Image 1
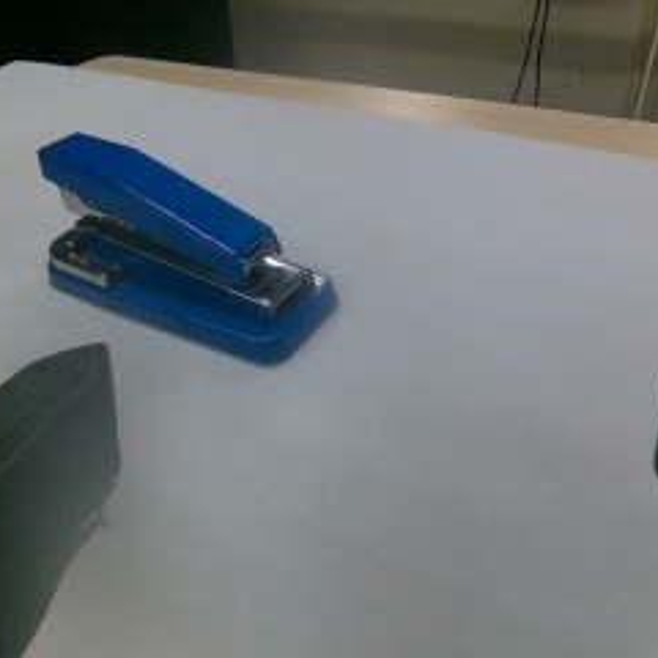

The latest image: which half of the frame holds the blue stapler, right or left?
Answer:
Left.
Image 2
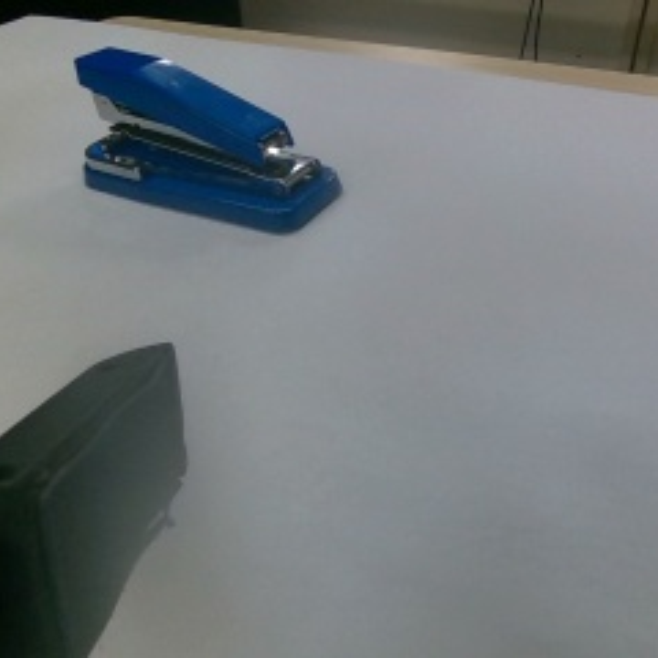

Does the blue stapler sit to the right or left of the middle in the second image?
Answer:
Left.
